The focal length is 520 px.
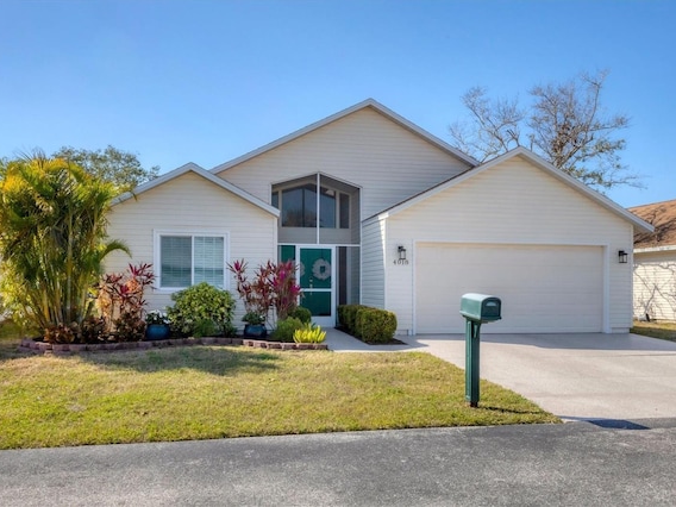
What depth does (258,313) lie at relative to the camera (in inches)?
458

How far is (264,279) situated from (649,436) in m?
8.25

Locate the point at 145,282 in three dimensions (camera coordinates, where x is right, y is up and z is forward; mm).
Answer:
(-4087, -620, 11058)

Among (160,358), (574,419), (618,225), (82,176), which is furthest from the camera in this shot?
(618,225)

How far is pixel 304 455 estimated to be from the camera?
4.57 metres

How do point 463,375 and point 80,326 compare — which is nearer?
point 463,375

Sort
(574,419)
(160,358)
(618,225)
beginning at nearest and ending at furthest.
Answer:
(574,419), (160,358), (618,225)

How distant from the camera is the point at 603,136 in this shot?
2797 cm

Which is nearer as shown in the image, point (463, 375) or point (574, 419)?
point (574, 419)

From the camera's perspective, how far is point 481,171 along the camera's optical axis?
505 inches

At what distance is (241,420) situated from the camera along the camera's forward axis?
5.45 meters

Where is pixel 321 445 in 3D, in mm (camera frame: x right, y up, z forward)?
(-150, -1794, 4831)

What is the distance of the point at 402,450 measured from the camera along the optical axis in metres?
4.71

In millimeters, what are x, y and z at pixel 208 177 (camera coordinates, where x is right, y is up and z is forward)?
(-3054, 1788, 12278)

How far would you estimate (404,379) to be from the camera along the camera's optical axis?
750cm

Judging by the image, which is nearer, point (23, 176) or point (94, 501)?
point (94, 501)

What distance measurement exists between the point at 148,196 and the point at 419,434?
368 inches

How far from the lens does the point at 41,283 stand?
985 centimetres

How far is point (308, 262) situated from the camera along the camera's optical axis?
1479 cm

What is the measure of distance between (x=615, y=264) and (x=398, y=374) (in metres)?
8.63

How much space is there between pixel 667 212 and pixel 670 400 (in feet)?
61.4

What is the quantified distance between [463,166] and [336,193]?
159 inches

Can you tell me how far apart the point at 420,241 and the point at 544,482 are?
29.4ft
